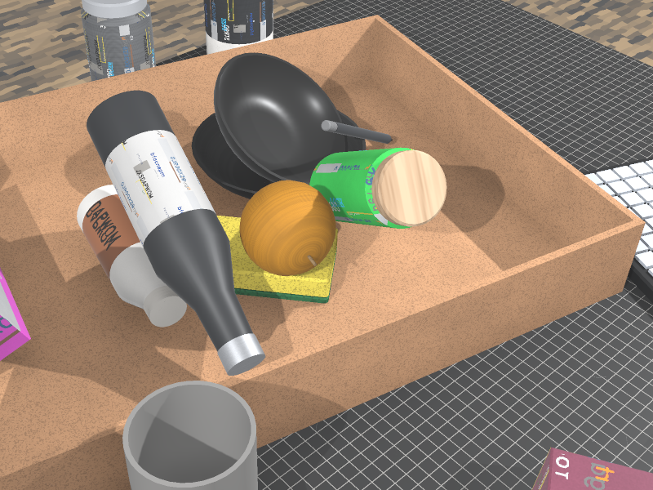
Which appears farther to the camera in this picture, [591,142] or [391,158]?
[591,142]

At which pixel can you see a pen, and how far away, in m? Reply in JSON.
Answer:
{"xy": [355, 131], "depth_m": 0.823}

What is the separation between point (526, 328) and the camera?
0.716m

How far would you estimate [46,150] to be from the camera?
0.859m

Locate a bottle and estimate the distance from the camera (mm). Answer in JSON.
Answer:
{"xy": [174, 219], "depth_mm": 652}

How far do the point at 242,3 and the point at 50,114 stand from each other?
0.245m

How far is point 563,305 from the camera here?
28.49 inches

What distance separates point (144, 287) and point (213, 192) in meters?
0.180

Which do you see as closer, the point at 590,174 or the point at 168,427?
the point at 168,427

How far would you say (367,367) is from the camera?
2.083 feet

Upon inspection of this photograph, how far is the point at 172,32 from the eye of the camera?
8.526 feet

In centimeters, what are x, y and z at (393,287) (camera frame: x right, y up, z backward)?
(5.5, -3.6, -75.0)

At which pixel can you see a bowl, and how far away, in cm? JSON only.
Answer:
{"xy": [275, 117], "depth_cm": 87.7}

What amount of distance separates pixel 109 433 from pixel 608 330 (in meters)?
0.405

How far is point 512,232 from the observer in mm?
811

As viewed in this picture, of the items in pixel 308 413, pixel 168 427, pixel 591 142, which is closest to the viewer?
pixel 168 427

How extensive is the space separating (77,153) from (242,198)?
177 millimetres

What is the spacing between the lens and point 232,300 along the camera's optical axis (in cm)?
64.8

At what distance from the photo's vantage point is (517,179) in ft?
2.728

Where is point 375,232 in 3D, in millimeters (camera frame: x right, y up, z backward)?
(43, 11, -805)

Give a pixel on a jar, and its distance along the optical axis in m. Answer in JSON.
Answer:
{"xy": [382, 186], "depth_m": 0.648}
